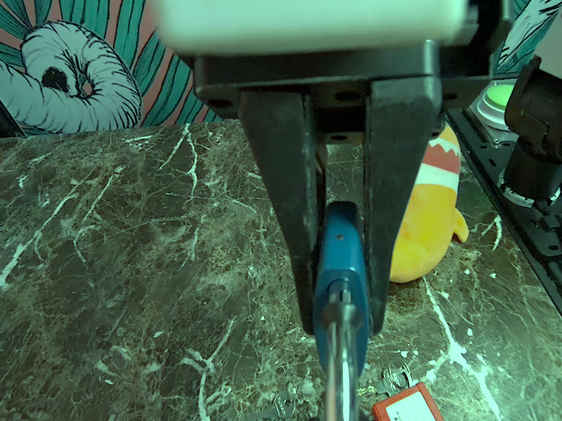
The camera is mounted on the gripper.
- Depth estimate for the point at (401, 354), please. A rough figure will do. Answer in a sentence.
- Its depth is about 287 millimetres.
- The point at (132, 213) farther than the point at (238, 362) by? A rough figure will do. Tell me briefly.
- Just about 160 millimetres.
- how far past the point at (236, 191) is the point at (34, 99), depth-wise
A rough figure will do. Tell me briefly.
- 197 millimetres, approximately.
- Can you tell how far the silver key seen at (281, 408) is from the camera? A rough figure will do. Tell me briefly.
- Estimated at 271 millimetres.
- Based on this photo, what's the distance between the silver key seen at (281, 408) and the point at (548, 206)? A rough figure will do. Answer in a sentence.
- It comes to 362 millimetres.
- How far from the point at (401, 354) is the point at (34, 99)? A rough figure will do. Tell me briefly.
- Estimated: 700 millimetres.
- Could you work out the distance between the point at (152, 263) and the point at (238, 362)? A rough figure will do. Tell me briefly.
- 156 millimetres
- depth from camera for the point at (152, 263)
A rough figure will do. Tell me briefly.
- Roughly 404 millimetres.
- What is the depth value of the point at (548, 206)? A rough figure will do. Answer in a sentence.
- The depth is 362 millimetres.
